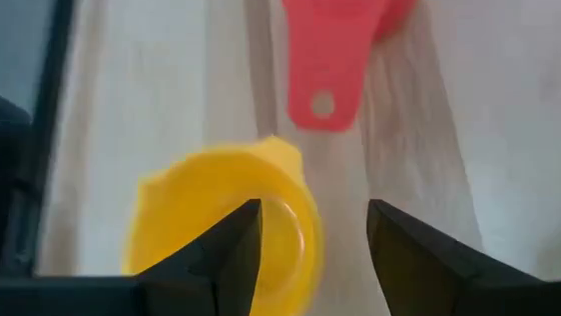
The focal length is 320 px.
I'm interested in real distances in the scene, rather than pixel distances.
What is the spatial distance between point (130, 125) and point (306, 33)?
12.2 centimetres

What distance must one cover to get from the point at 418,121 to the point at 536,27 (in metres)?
0.082

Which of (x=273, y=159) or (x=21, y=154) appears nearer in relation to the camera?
(x=273, y=159)

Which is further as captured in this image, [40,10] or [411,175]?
[40,10]

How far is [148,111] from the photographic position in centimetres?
19.6

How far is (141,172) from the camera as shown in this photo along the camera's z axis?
184mm

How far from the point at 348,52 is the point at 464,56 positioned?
0.081 metres

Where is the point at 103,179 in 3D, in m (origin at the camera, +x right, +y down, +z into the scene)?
(-0.102, 0.012, 0.187)

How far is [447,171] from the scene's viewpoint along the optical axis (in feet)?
0.503

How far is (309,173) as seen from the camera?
166 mm

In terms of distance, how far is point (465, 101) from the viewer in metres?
0.162

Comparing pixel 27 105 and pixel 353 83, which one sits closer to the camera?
pixel 353 83

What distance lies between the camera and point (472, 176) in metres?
0.151

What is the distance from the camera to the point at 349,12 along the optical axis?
13.3 cm

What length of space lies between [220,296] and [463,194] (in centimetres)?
13.2

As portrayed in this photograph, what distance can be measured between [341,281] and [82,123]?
180mm

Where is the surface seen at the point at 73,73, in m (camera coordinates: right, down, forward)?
(-0.138, -0.056, 0.216)

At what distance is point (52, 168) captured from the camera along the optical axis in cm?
19.6

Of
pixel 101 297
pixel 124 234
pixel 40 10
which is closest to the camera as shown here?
pixel 101 297

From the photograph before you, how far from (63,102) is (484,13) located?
0.260 m

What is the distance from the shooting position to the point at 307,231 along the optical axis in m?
0.139

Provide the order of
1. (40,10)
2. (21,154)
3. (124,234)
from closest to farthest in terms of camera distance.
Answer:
(124,234) → (21,154) → (40,10)

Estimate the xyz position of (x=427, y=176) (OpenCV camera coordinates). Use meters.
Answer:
(0.071, 0.009, 0.154)
